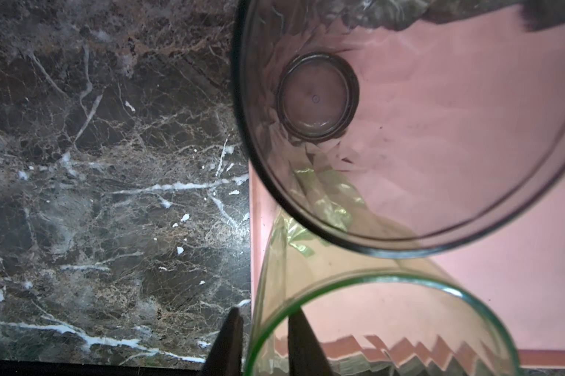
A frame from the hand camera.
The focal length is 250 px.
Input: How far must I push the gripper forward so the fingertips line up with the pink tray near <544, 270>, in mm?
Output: 96 millimeters
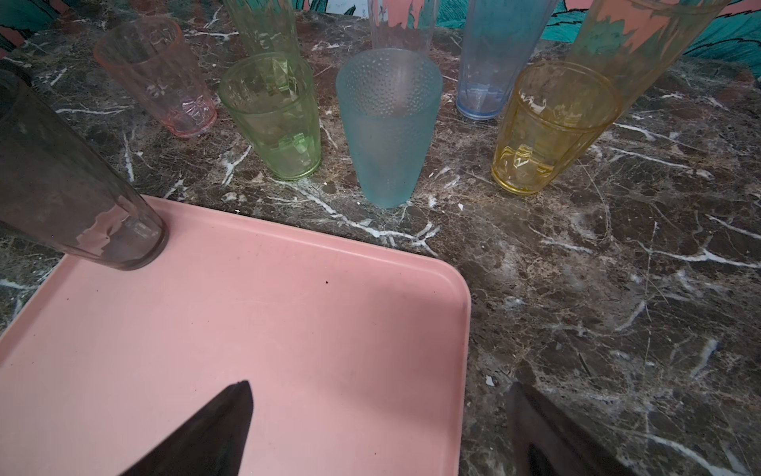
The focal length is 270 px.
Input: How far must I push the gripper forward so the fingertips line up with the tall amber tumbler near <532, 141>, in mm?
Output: 179 millimeters
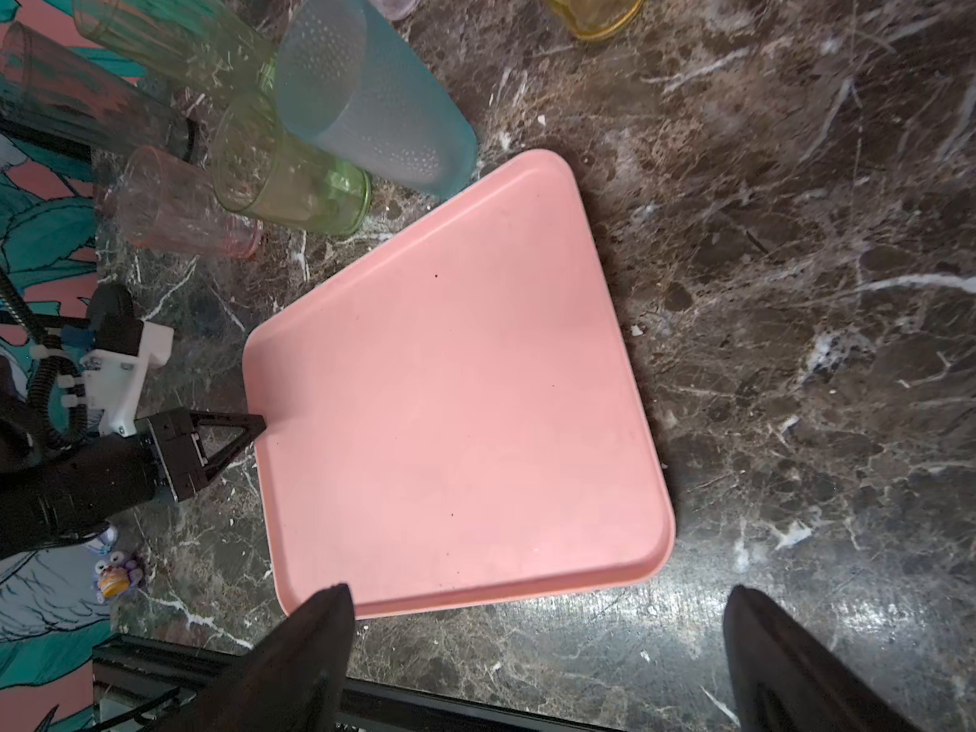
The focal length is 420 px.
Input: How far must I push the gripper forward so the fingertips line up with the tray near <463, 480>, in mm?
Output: 185 millimeters
